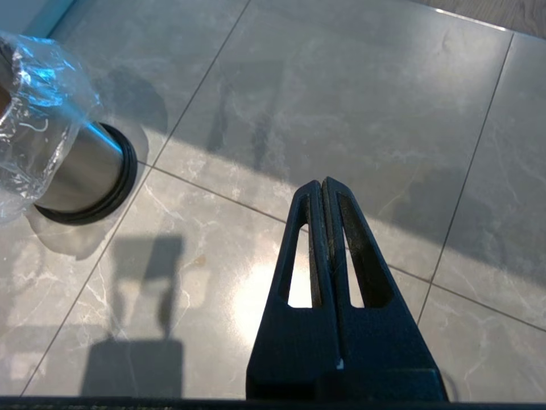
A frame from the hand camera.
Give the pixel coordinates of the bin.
(13, 125)

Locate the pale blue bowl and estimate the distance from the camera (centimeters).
I can't find the pale blue bowl in this picture.

